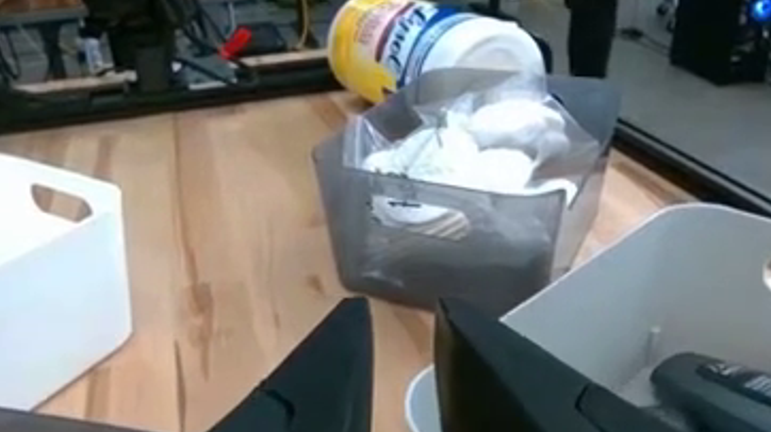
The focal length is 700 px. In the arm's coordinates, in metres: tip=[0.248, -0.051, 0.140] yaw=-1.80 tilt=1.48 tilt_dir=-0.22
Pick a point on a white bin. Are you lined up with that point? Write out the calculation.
White bin: at (674, 294)
Where the gripper would land if lowered vertically: below the picture
Offset right in the picture ~ 0.128 m
Offset up in the picture ~ 0.180 m
Picture right, in the arm's axes = (cos(yaw), sin(yaw)) = (cos(-1.80), sin(-1.80)) = (-0.227, -0.974)
Picture up, in the arm's axes = (-sin(yaw), cos(yaw)) = (0.974, -0.227)
Move = offset right * picture right + offset up * picture up = 0.128 * (-0.227, -0.974) + 0.180 * (0.974, -0.227) = (0.146, -0.166) m
Target = tip + move = (0.248, -0.051) + (0.146, -0.166) = (0.394, -0.217) m
Length of the move = sqrt(0.146**2 + (-0.166)**2) = 0.221 m
Lined up (within 0.02 m)? 0.221 >= 0.02, so no
